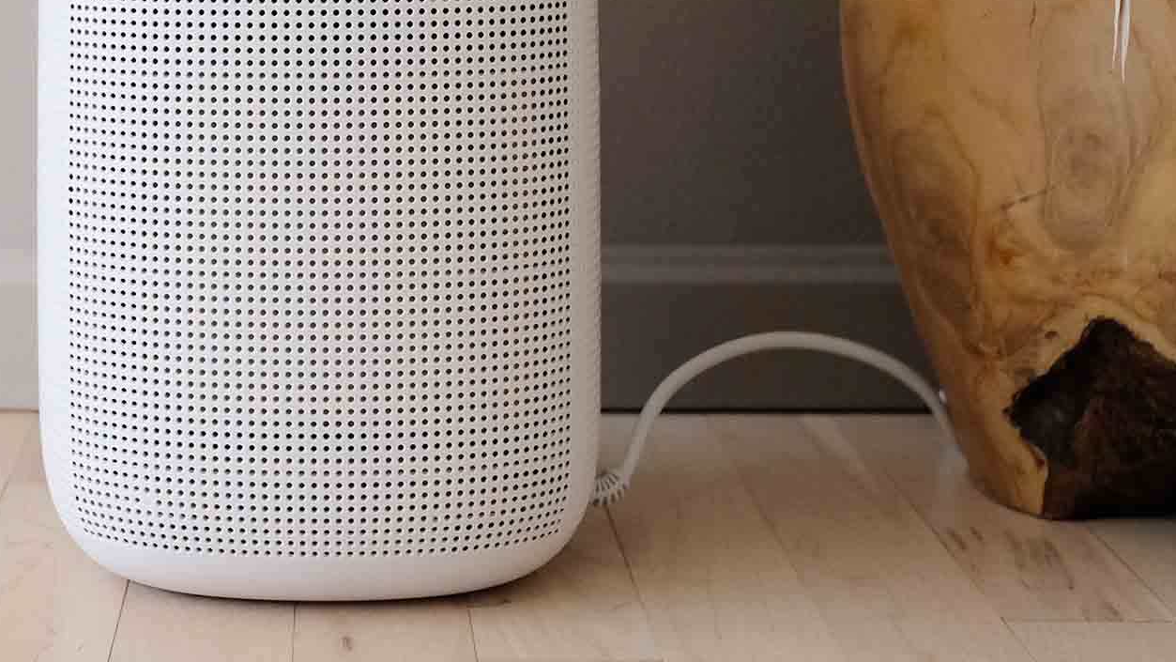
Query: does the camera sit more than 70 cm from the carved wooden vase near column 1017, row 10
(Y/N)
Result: Y
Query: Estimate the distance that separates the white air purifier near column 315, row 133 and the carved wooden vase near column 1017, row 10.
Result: around 28 cm
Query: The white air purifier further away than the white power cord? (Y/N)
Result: N
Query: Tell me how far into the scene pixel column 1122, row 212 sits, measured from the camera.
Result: around 123 cm
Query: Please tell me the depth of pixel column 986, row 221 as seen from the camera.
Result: around 126 cm
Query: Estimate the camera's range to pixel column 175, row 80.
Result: around 117 cm
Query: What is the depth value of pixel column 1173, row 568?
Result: around 124 cm
